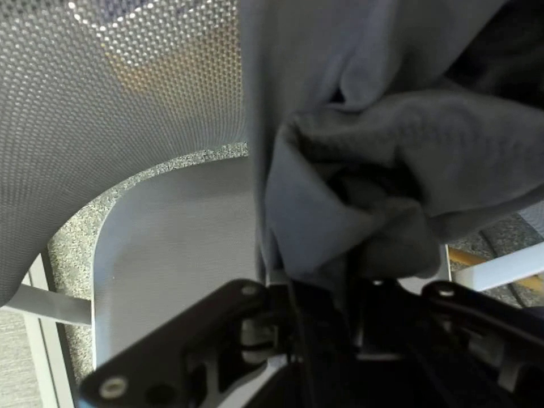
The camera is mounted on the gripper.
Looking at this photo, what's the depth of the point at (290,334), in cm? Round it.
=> Its depth is about 12 cm.
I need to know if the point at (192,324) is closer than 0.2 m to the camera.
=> yes
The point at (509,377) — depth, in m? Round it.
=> 0.11 m.
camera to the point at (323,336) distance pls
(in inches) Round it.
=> Depth: 4 in.
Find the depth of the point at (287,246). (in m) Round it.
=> Roughly 0.13 m.
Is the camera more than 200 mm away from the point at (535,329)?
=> no
